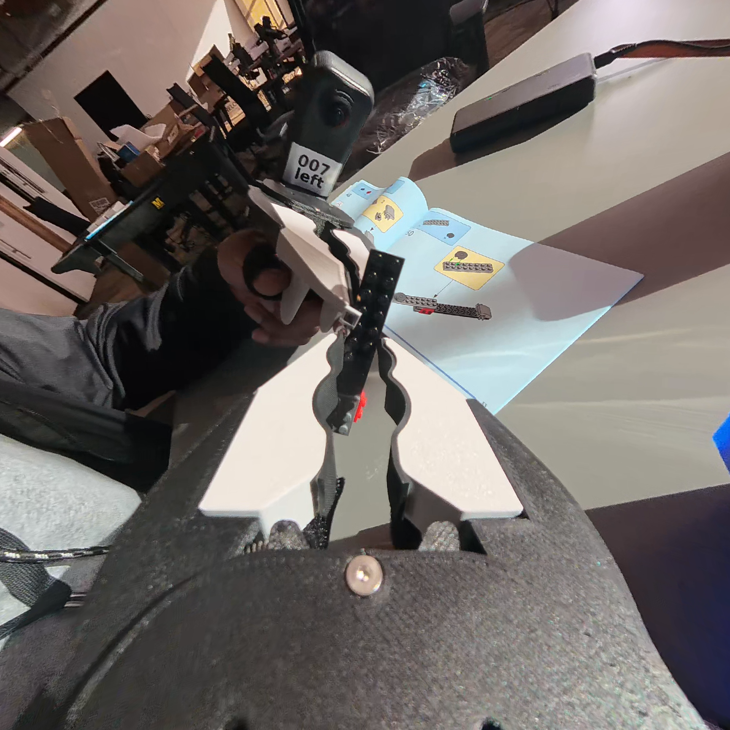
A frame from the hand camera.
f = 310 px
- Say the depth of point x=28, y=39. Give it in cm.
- About 423.8cm from the camera.
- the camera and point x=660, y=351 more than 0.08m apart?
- Yes
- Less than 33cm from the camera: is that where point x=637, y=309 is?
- Yes
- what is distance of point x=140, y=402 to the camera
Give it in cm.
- About 35.4cm.
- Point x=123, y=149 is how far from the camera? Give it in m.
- Approximately 1.816m.
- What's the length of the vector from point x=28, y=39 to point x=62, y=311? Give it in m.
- approx 3.809m
